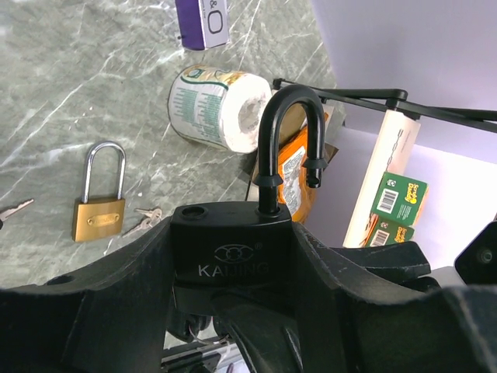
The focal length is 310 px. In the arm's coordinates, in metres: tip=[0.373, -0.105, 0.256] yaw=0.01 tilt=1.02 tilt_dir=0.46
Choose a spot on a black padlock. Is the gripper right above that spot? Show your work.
Black padlock: at (231, 233)
Where the gripper would land: (22, 132)
Offset right in the picture ≈ -0.019 m (measured in the arm's xy plane; from this camera angle, the point appears right of the landing spot)
Offset up in the picture ≈ 0.011 m (measured in the arm's xy plane; from this camera angle, the point appears below the landing spot)
Picture right, in the arm's axes = (cos(yaw), sin(yaw)) = (cos(0.01), sin(0.01)) = (1.000, 0.010)
Picture up, in the arm's axes = (-sin(yaw), cos(yaw)) = (-0.010, 1.000)
Move = offset right * picture right + offset up * picture up = -0.019 * (1.000, 0.010) + 0.011 * (-0.010, 1.000) = (-0.019, 0.011) m
New position = tip + move = (0.373, -0.105) + (-0.019, 0.011) = (0.354, -0.094) m
Distance to move = sqrt((-0.019)^2 + 0.011^2) = 0.022 m
Lined up (within 0.02 m)? 0.022 >= 0.02, so no
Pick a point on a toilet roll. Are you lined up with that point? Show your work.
Toilet roll: at (217, 109)
Where the gripper would land: (22, 132)
Offset right in the picture ≈ 0.164 m
Offset up in the picture ≈ 0.000 m
Picture right, in the arm's axes = (cos(yaw), sin(yaw)) = (cos(0.01), sin(0.01)) = (1.000, 0.010)
Picture up, in the arm's axes = (-sin(yaw), cos(yaw)) = (-0.010, 1.000)
Move = offset right * picture right + offset up * picture up = 0.164 * (1.000, 0.010) + 0.000 * (-0.010, 1.000) = (0.164, 0.002) m
New position = tip + move = (0.373, -0.105) + (0.164, 0.002) = (0.537, -0.103) m
Distance to move = sqrt(0.164^2 + 0.002^2) = 0.164 m
Lined up (within 0.02 m)? 0.164 >= 0.02, so no
